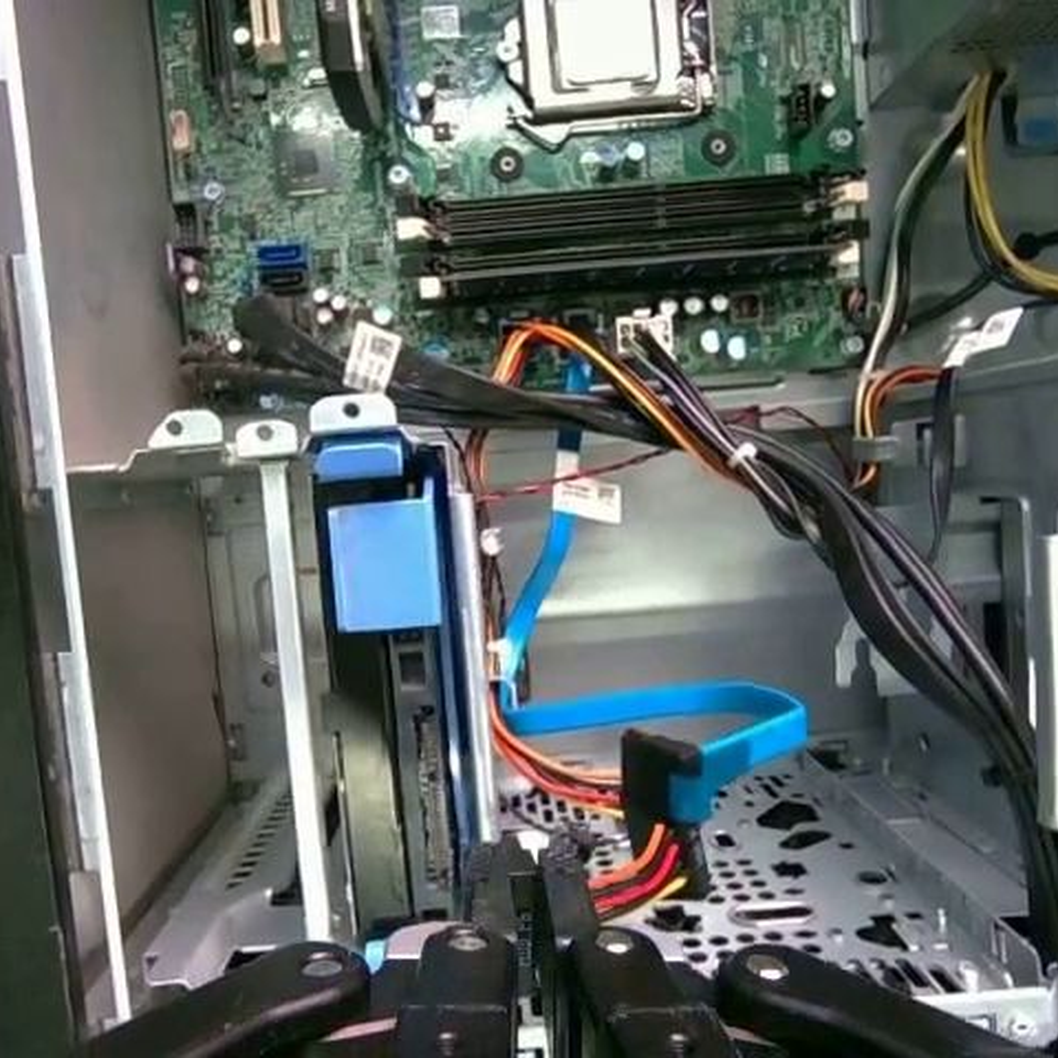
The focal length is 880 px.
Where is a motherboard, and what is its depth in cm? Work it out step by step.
Pixel: (430, 170)
Edges: (173, 191), (862, 191)
Size in the image = 862 - 173 = 689 px
Actual size ≈ 23.7 cm
Distance from the camera = focal length × actual size / size in the image = 880 × 23.7 / 689 = 30.3 cm
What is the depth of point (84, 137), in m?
0.247
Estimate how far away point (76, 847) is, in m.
0.172
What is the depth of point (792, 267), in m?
0.299
